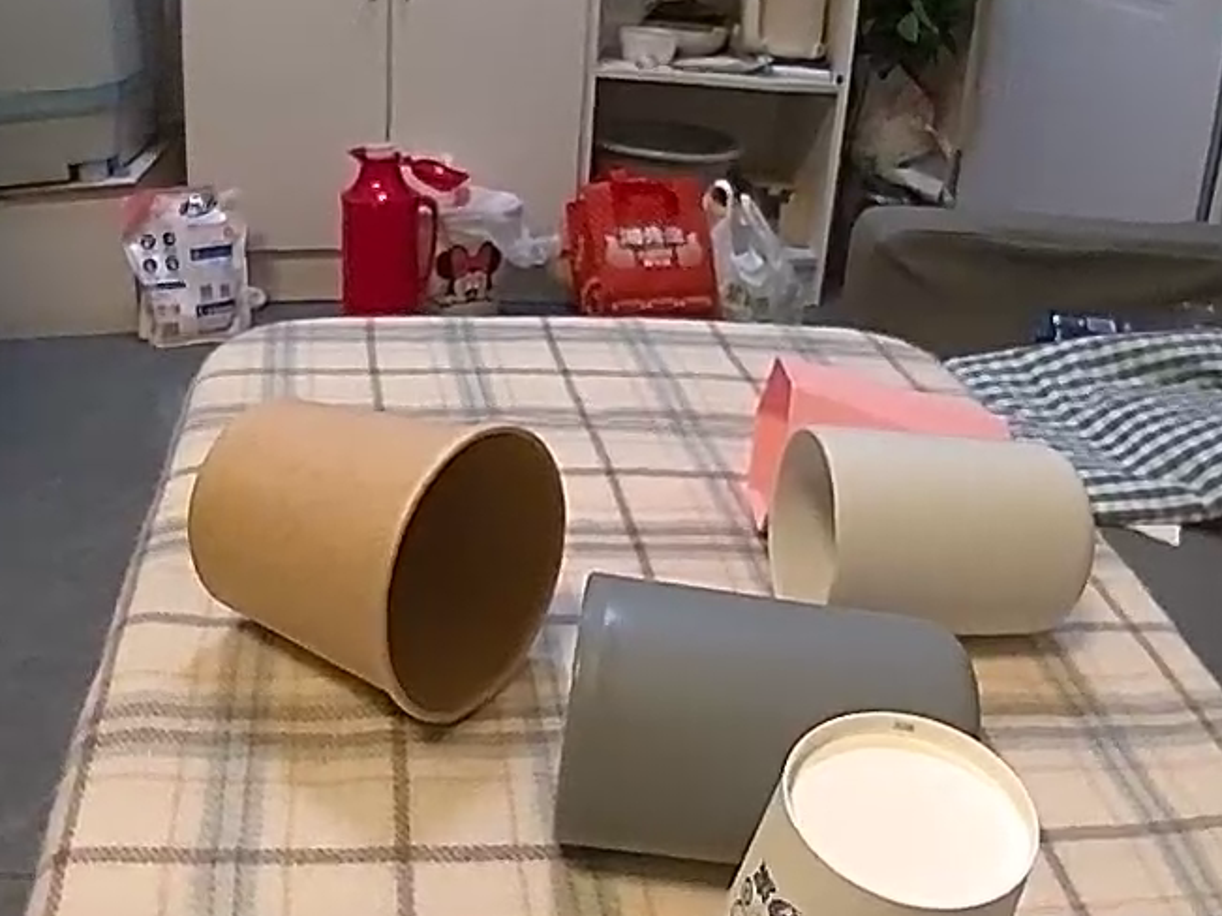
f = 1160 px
If you read the image row by row starting at the top edge, which of the brown paper cup seen at (385, 541) or the grey cup seen at (699, 693) comes up first? -> The brown paper cup
Which side of centre would the pink box seen at (804, 398) appear on in a copy of this photo wrongly mirrored left-to-right once, left or right? -> Left
To move the brown paper cup seen at (385, 541) onto the spot of the grey cup seen at (699, 693) by the shortest path, which way does it go in the image, right or left? -> Right
If the grey cup seen at (699, 693) were shoved sideways into the brown paper cup seen at (385, 541), which side of the grey cup seen at (699, 693) would take the hit, right or left, as the camera sees it? -> Left
Turn the image a quarter turn anticlockwise: which of the brown paper cup seen at (385, 541) or the grey cup seen at (699, 693) is then nearer the right-hand edge? -> The grey cup
